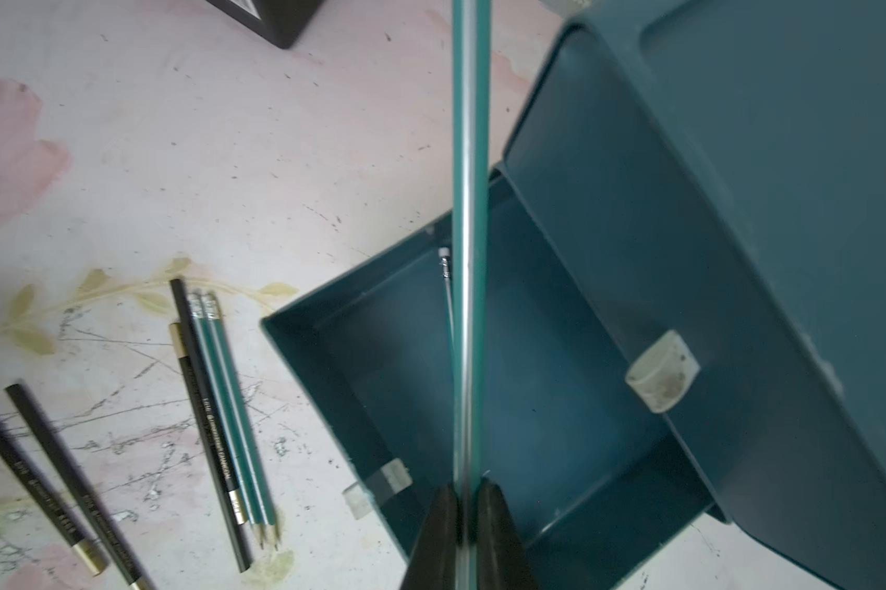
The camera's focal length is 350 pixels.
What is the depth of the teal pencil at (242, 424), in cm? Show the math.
Real size ≈ 18.4 cm
Opposite edges: (207, 293), (275, 545)
Size in pixels = √((275 − 207)² + (545 − 293)²) = 261 px
Distance = focal length × real size ÷ size in pixels = 350 × 18.4 ÷ 261 = 24.7 cm
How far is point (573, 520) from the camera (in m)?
0.214
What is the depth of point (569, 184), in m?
0.119
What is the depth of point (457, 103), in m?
0.070
